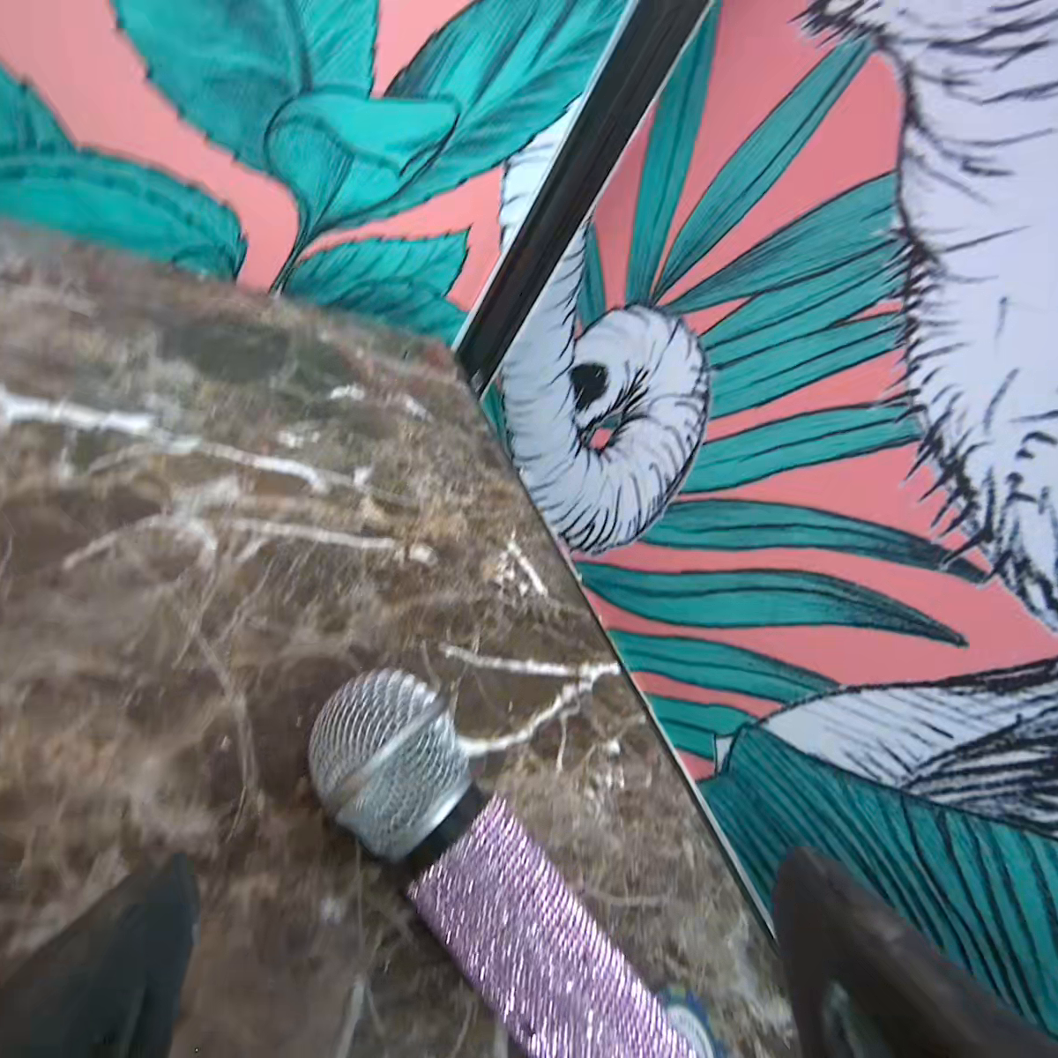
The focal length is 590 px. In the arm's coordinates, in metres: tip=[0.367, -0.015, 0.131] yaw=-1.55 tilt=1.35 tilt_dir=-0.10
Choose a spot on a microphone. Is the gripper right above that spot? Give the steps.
Microphone: pixel (463, 853)
Going straight down, the gripper lands at: (277, 1049)
Error right in the picture: about 0.037 m
Error up in the picture: about 0.043 m
Picture right, in the arm's axes = (cos(yaw), sin(yaw)) = (cos(-1.55), sin(-1.55)) = (0.021, -1.000)
Picture up, in the arm's axes = (-sin(yaw), cos(yaw)) = (1.000, 0.021)
Move = error right * picture right + error up * picture up = 0.037 * (0.021, -1.000) + 0.043 * (1.000, 0.021) = (0.044, -0.036) m
New position = tip + move = (0.367, -0.015) + (0.044, -0.036) = (0.411, -0.051) m
Distance to move = sqrt(0.044^2 + (-0.036)^2) = 0.057 m
Lined up (within 0.02 m)? 0.057 >= 0.02, so no
